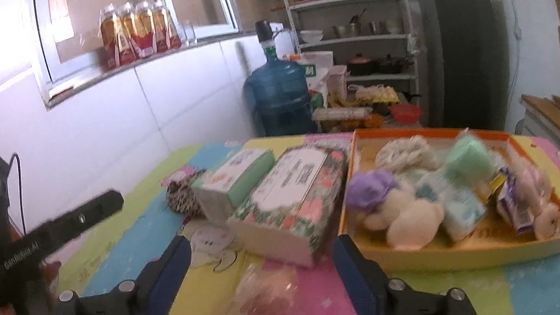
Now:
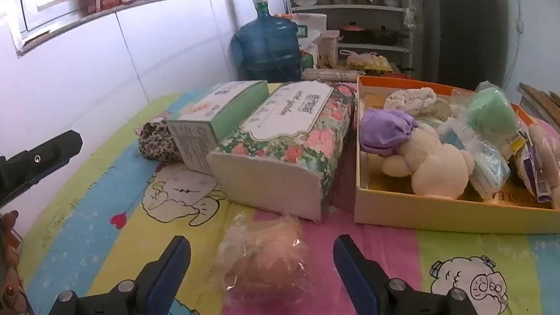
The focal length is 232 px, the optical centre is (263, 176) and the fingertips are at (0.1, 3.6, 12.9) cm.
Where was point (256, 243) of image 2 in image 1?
[261, 287]
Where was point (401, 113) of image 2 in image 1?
[382, 174]
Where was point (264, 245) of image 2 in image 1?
[266, 288]
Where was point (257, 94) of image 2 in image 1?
[265, 164]
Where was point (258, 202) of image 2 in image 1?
[266, 254]
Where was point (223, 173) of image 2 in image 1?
[238, 233]
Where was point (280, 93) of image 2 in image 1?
[283, 161]
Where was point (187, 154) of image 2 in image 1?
[209, 213]
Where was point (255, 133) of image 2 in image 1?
[262, 203]
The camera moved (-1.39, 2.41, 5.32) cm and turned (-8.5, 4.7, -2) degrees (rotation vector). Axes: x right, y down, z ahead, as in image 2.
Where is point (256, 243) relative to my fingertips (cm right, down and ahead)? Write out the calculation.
Match in image 1: (261, 287)
Lens distortion: small
Corrected for the turn = (261, 287) rotated by (8.5, -4.7, 2) degrees = (239, 247)
Parallax in x = 239 − 256 = -17 px
Pixels from centre = 239 − 263 = -24 px
Depth = (focal length × move right − pixels from centre × move ahead) ÷ parallax = (232 × (-1.39) − (-24) × 5.32) ÷ (-17) = (-322.48 − (-127.68)) ÷ (-17) = -194.8 ÷ (-17) = 11.5 cm
Right of the camera = (x − centre x) × depth ÷ focal length = (256 − 263) × 11.5 ÷ 232 = -0.3 cm
Down from the camera = (y − centre y) × depth ÷ focal length = (243 − 176) × 11.5 ÷ 232 = 3.3 cm
Offset = (right, down, depth) − fingertips = (-0.3, 3.3, 11.5) − (0.1, 3.6, 12.9) = (-0.4, -0.3, -1.4) cm
Between the fingers? yes
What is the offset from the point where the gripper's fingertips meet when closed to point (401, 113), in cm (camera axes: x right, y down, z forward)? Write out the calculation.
Match in image 1: (382, 174)
Lens distortion: too large to triangulate
Depth by eye ≈ 16.6 cm
Right of the camera ≈ 11.7 cm
Down from the camera ≈ -5.4 cm
Offset = (right, down, depth) − fingertips = (11.7, -5.4, 16.6) − (0.1, 3.6, 12.9) = (11.6, -9.0, 3.7) cm
Between the fingers? no
